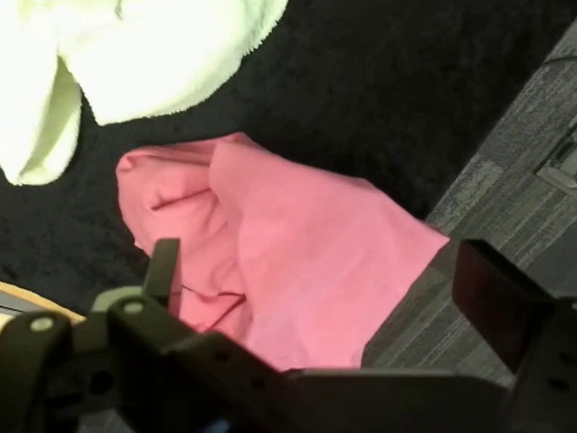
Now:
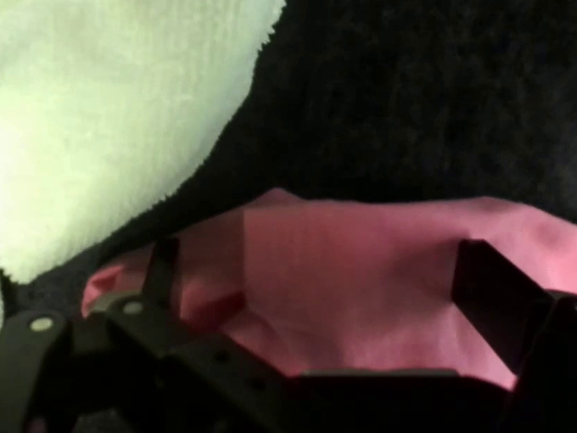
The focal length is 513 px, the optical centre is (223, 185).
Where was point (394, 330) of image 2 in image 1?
[276, 219]
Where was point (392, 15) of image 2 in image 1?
[330, 54]
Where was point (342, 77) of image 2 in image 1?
[294, 80]
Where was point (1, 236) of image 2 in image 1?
[97, 97]
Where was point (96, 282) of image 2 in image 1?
[129, 158]
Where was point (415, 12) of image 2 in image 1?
[343, 56]
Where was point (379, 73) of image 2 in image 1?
[316, 83]
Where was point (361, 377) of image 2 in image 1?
on the gripper
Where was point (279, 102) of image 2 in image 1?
[256, 83]
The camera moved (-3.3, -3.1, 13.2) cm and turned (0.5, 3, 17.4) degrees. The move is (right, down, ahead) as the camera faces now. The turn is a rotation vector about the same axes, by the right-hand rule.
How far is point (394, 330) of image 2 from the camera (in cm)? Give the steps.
Match in image 1: (276, 219)
Lens distortion: small
Corrected for the turn = (276, 219) rotated by (-0.5, -3, -17.4) degrees = (258, 210)
Shift in x = 258 − 394 = -136 px
Pixels from centre = 258 − 223 = 35 px
Depth = (focal length × move right − pixels from centre × move ahead) / shift = (513 × (-3.3) − 35 × 13.2) / (-136) = (-1692.9 − 462) / (-136) = -2154.9 / (-136) = 15.8 cm
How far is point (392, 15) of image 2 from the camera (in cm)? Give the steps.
Match in image 1: (330, 54)
Lens distortion: small
Corrected for the turn = (330, 54) rotated by (-0.5, -3, -17.4) degrees = (260, 38)
Shift in x = 260 − 392 = -132 px
Pixels from centre = 260 − 223 = 37 px
Depth = (focal length × move right − pixels from centre × move ahead) / shift = (513 × (-3.3) − 37 × 13.2) / (-132) = (-1692.9 − 488.4) / (-132) = -2181.3 / (-132) = 16.5 cm
